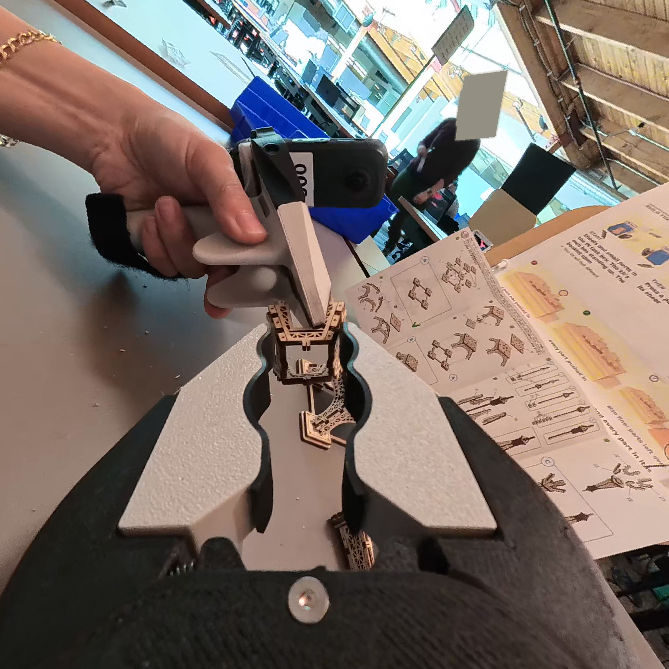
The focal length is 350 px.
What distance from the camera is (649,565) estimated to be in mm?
2439

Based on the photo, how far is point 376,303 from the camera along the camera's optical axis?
1.456 feet

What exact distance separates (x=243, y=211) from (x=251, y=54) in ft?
18.856

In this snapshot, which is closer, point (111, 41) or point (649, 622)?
point (111, 41)

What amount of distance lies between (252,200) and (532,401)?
1.014 feet

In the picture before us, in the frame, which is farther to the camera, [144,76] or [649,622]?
[649,622]

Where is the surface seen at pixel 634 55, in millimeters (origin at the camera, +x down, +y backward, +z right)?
(-3374, -4801, 3628)

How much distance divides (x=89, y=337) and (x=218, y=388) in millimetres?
141

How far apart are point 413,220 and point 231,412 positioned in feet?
8.150

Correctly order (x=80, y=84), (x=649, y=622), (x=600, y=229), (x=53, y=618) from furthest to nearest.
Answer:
(x=649, y=622)
(x=600, y=229)
(x=80, y=84)
(x=53, y=618)

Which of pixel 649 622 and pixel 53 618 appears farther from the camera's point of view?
pixel 649 622

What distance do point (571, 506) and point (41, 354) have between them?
1.228ft

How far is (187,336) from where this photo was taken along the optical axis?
238 mm

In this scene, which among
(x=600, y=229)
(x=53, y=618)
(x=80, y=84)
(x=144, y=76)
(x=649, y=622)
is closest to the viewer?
(x=53, y=618)

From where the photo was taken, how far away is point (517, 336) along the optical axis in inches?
15.26

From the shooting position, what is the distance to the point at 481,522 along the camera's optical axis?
0.210ft

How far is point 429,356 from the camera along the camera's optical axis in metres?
0.402

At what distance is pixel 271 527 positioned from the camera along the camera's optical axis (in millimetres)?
185

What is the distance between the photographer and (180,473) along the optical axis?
0.223ft

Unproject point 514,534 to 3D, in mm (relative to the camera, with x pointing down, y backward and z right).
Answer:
(35, -62, 32)

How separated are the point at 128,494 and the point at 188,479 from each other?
1.1 cm

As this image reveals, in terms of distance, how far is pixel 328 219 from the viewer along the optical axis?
673 mm

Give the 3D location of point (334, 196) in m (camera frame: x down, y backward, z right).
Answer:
(-0.103, -0.271, -0.001)
